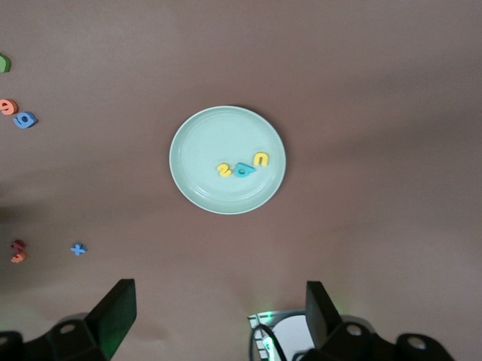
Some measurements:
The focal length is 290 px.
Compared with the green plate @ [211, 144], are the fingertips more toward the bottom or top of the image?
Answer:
bottom
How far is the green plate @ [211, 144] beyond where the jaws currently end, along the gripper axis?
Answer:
35.6 centimeters
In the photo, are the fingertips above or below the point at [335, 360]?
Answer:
above
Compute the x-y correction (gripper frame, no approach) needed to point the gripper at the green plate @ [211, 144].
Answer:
4.1 centimeters left; 8.5 centimeters up
